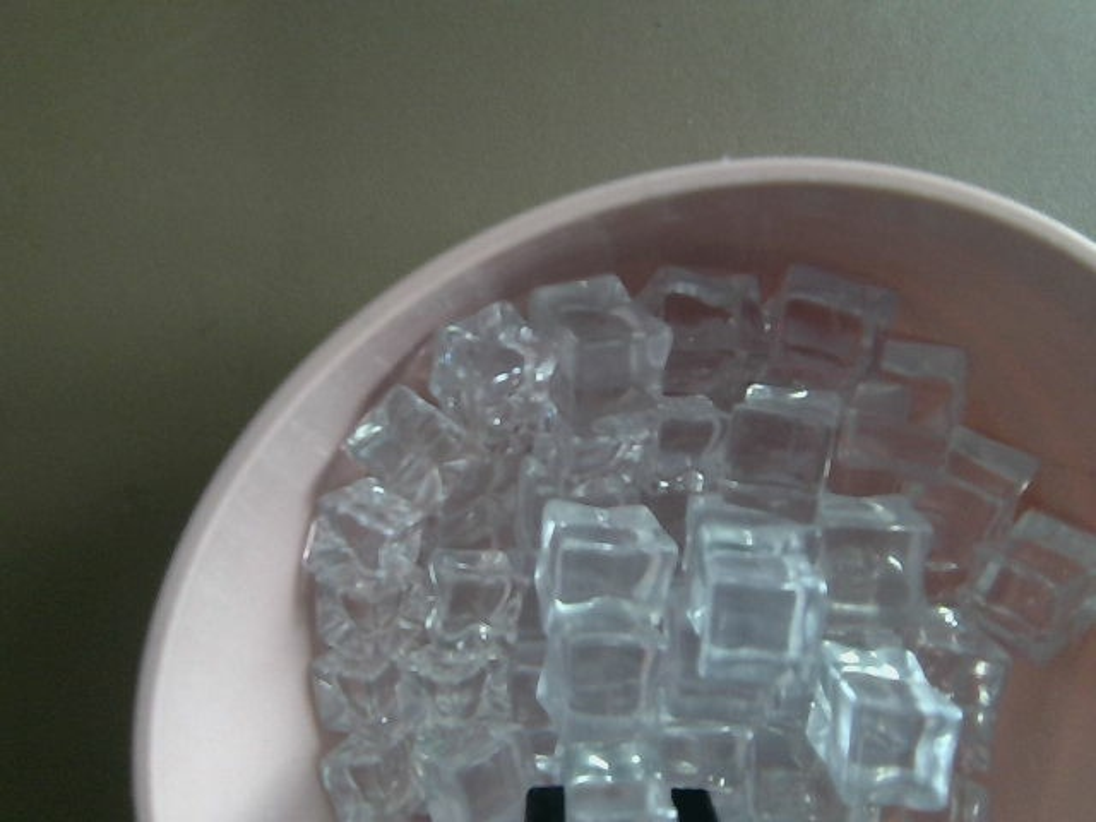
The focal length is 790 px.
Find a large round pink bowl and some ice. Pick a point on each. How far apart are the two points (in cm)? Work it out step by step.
Large round pink bowl: at (995, 278), depth ~ 13.7 cm
Ice: at (881, 726), depth ~ 14.8 cm
Difference in the image plane ~ 8.3 cm
Depth difference = 14.8 - 13.7 = 1.1 cm
Distance = sqrt(difference in the image plane**2 + depth difference**2) = sqrt(8.3**2 + 1.1**2) = 8.4 cm
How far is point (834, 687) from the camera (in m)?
0.157
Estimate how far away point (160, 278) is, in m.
0.203
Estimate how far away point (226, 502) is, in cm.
11.5
